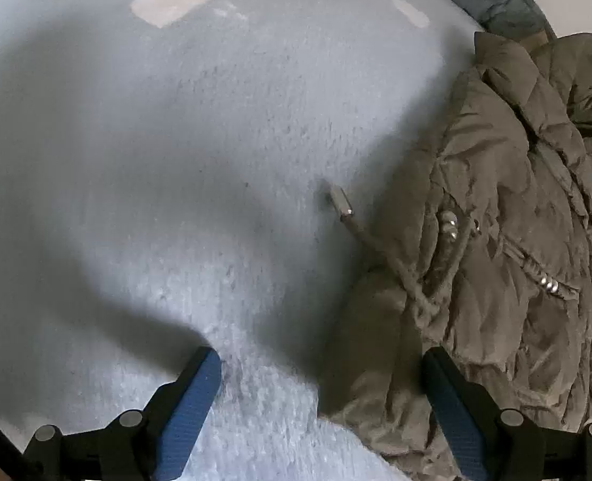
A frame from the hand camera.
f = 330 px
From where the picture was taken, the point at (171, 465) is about 6.4 cm away.
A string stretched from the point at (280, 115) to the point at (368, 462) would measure 19.3 cm.
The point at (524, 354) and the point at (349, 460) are 12.9 cm apart.
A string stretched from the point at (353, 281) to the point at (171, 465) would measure 12.2 cm.
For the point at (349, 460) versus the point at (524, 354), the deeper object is the point at (524, 354).
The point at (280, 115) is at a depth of 18.1 cm.
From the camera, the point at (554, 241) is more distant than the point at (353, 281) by 6.0 cm.
